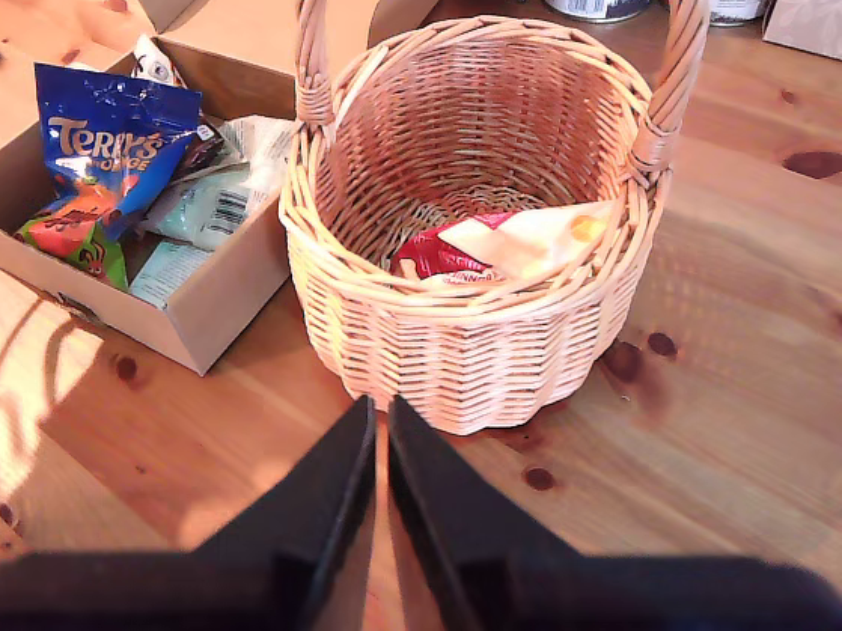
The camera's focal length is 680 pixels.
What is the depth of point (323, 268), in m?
0.299
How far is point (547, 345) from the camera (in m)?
0.302
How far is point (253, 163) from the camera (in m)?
0.459
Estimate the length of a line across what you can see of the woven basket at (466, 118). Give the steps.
True size ≈ 17.5 cm
Edge pixels: (294, 149), (669, 178)
Size in pixels = sqrt((669 - 294)^2 + (178 - 149)^2) = 376 px
